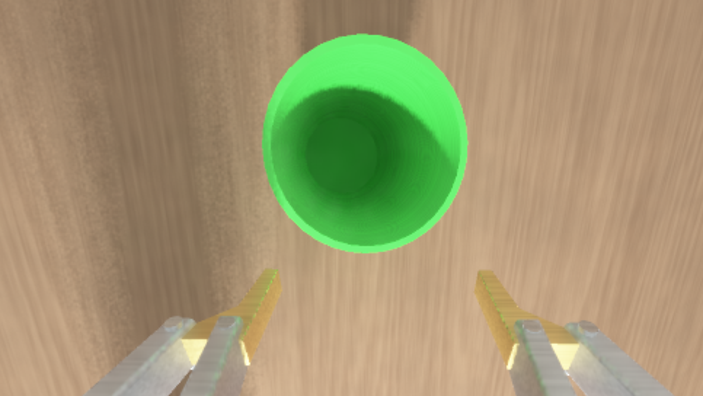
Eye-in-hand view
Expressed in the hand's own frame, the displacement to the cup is 0.010 m to the left, 0.023 m up and 0.130 m forward.
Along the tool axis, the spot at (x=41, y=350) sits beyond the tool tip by 0.051 m.
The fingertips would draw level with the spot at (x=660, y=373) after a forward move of 0.145 m.
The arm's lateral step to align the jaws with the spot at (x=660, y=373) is 0.322 m to the right.
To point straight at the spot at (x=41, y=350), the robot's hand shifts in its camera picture down.
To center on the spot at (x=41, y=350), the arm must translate left.
